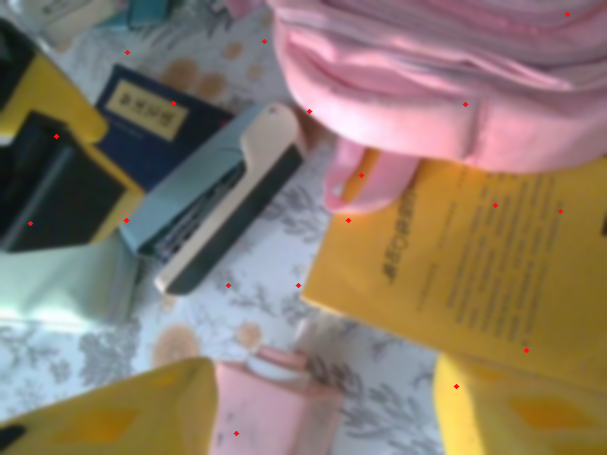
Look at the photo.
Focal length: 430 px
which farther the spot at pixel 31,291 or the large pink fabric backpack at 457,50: the spot at pixel 31,291
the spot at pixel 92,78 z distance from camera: 43.9 cm
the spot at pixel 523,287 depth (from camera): 23.6 cm
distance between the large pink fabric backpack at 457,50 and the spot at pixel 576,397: 19.6 cm
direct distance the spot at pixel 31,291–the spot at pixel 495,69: 33.7 cm
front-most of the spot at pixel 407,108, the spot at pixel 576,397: the spot at pixel 576,397
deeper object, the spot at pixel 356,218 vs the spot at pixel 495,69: the spot at pixel 356,218
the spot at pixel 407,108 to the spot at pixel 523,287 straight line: 12.0 cm
